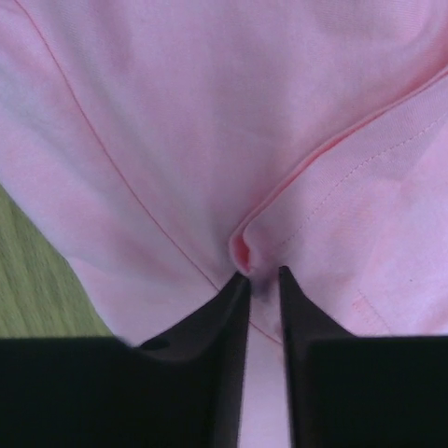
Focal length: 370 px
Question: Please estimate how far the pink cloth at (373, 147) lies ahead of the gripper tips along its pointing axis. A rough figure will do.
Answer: 0.03m.

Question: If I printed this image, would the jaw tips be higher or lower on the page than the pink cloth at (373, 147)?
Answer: Lower.

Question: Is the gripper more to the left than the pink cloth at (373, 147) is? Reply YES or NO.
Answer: YES.

